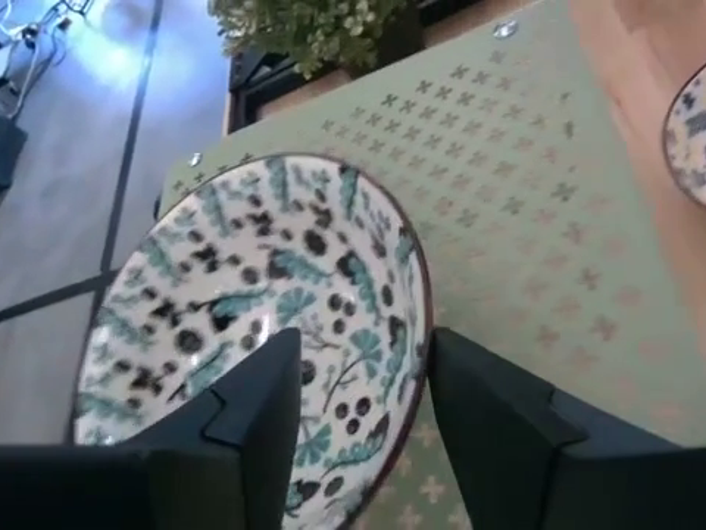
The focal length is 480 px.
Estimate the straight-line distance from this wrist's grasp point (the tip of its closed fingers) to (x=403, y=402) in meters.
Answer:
0.015

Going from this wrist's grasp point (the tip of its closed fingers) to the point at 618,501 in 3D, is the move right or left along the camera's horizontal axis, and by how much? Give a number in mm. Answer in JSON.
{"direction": "right", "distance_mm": 24}

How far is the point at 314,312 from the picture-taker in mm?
167

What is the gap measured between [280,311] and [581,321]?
99mm

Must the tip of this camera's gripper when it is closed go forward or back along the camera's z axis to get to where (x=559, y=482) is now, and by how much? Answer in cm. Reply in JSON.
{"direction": "back", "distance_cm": 5.1}

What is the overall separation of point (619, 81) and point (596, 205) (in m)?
0.215

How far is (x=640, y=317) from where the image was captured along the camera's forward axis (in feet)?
0.450

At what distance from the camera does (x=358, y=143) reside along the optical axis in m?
0.214

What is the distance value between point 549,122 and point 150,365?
0.554 feet

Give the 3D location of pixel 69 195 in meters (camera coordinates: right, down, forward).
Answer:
(-1.335, -0.330, 2.158)

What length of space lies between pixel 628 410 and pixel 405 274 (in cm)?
7.2

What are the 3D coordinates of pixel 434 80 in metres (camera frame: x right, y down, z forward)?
(0.035, -0.080, 0.209)

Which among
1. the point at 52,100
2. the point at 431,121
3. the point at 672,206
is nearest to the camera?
the point at 431,121

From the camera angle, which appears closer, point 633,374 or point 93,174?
point 633,374

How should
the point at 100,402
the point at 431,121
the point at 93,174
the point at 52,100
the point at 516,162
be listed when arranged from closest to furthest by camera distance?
the point at 100,402 < the point at 516,162 < the point at 431,121 < the point at 93,174 < the point at 52,100

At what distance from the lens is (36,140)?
2609mm

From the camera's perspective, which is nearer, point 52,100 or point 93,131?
point 93,131

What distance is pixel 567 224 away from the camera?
15.7cm

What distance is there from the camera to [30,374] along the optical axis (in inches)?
67.32

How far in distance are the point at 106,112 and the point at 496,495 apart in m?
2.704

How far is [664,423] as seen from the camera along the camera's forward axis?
0.125 m

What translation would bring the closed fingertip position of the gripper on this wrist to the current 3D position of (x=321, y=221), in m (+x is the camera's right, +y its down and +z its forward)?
(-0.013, -0.034, 0.040)

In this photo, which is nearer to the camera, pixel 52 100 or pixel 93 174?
pixel 93 174

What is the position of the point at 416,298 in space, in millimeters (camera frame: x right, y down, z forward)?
(14, 7, 106)

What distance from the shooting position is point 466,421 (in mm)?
86

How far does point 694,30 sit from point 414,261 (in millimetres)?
323

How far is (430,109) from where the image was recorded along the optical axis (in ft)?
0.667
